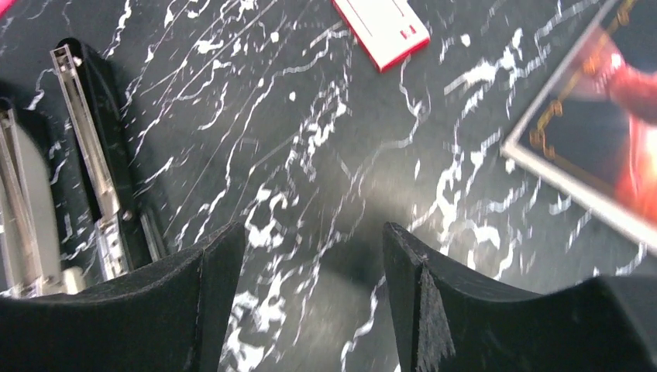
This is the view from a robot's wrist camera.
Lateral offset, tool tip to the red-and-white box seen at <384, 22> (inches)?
right 1.9 inches
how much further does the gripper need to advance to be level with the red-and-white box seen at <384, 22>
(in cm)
about 14.9 centimetres
